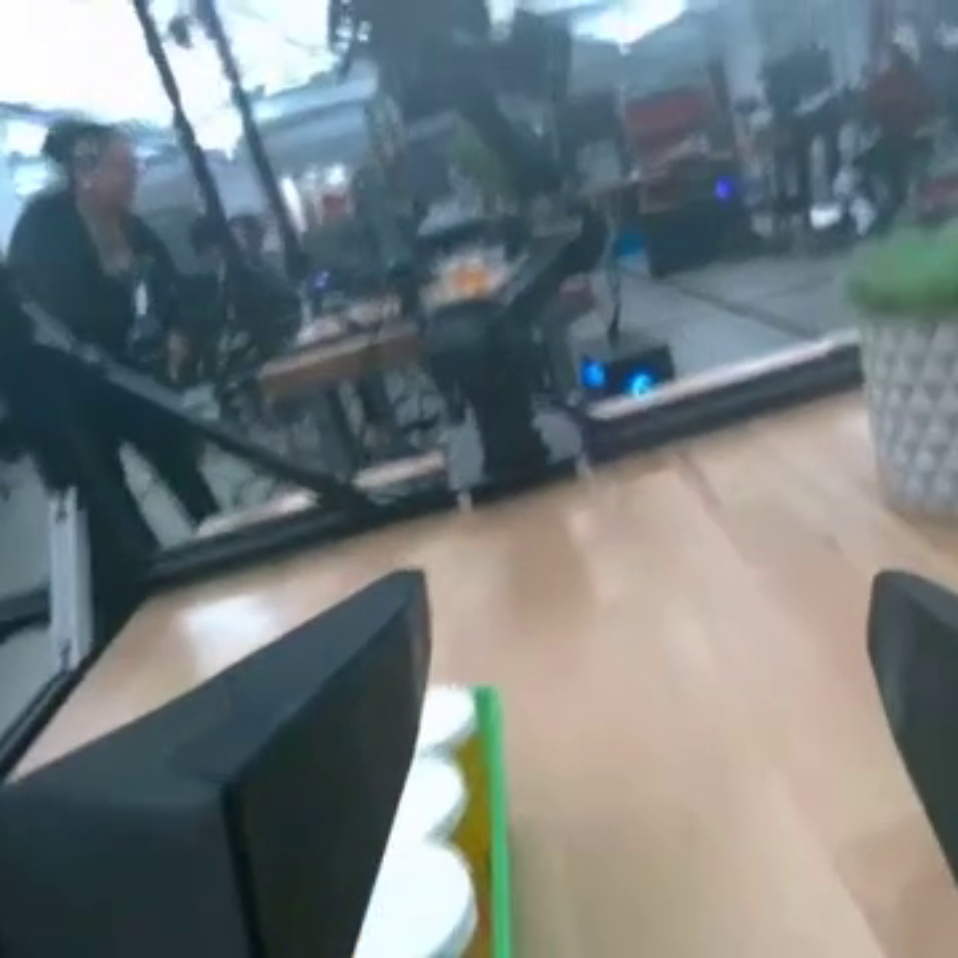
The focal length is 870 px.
**Question:** does the gripper need to shift left to line up with the white cap at pixel (416, 887)
**Answer:** yep

**Question:** How far to go forward till I'm level with the white cap at pixel (416, 887)?
**Answer:** approx. 9.4 cm

**Question:** Operator here: in the gripper camera, should I jog up or down to aim at the white cap at pixel (416, 887)?
**Answer:** down

